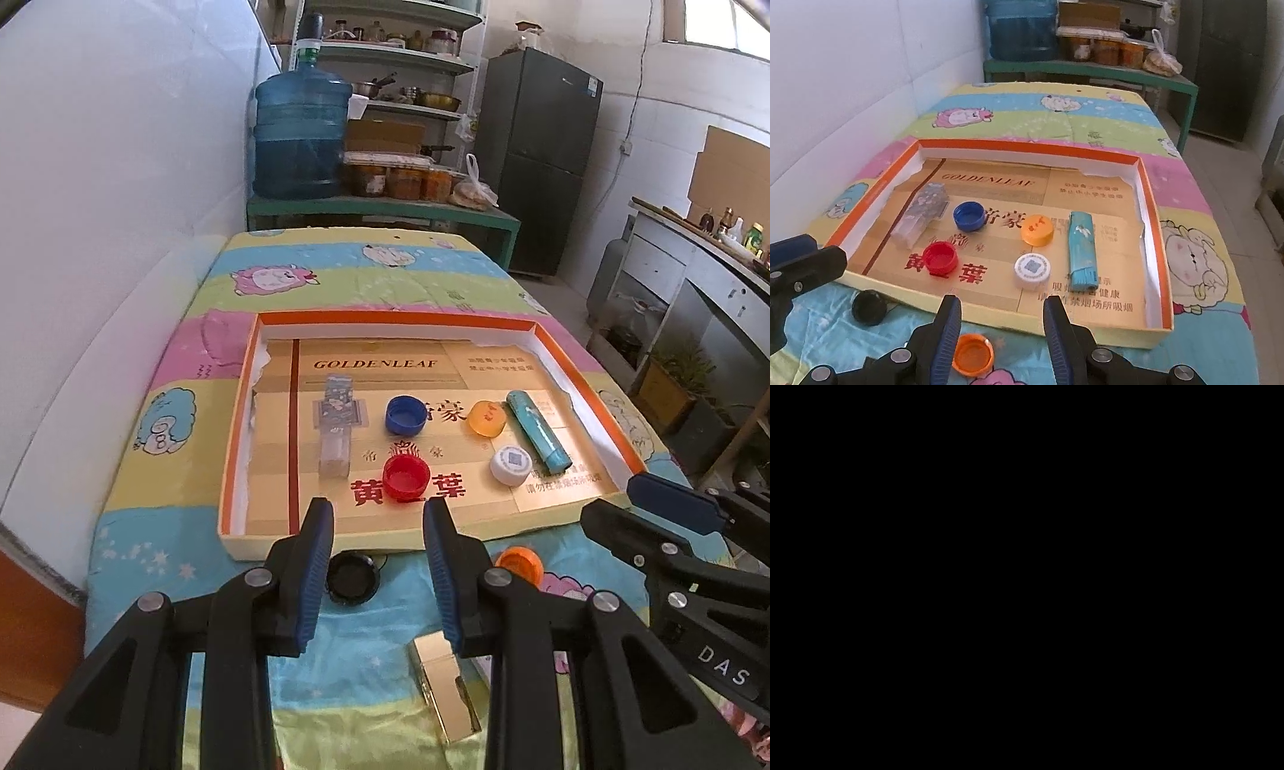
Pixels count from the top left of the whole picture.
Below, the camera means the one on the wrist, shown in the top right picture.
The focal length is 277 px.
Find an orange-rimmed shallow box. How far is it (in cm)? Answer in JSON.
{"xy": [1157, 230], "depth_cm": 21.9}
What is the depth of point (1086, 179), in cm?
32.1
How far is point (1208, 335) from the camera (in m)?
0.171
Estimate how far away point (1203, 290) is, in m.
0.202
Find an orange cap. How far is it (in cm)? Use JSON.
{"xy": [973, 354], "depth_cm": 18.0}
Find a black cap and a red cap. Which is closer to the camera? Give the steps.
Black cap: at (869, 307), depth ≈ 20.2 cm
Red cap: at (942, 259), depth ≈ 24.3 cm
Comparison: 20.2 < 24.3
Answer: black cap
